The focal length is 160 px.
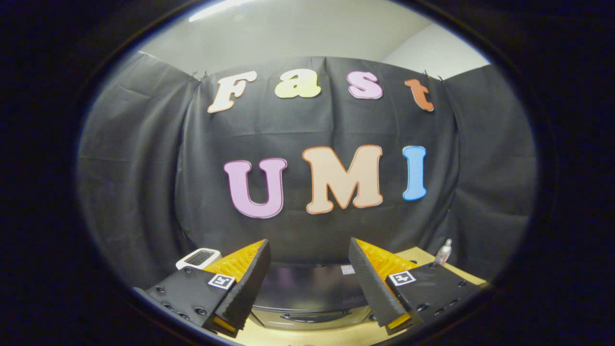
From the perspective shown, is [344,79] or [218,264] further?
[344,79]

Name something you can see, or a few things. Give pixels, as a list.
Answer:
- door handle (312,318)
- closed toaster oven (307,295)

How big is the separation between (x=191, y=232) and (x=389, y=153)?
112.9 centimetres

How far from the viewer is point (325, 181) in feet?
2.100

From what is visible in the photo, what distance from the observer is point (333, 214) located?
65.6 centimetres

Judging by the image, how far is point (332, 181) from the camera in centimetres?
64.2

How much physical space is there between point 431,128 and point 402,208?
0.563 meters

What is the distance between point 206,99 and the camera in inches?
25.31

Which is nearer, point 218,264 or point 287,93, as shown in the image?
point 218,264

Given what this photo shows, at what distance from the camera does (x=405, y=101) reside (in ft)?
2.176

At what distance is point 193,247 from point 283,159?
0.793m

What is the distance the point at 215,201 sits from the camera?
2.089ft

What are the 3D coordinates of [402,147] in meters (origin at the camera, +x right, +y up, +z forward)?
(0.446, 0.177, 0.662)

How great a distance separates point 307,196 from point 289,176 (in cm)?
12.5

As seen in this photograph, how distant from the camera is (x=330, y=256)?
2.175 ft

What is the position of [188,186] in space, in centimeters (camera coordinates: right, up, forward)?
(-63.1, -4.3, 62.8)

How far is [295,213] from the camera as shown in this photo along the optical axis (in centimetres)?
64.8
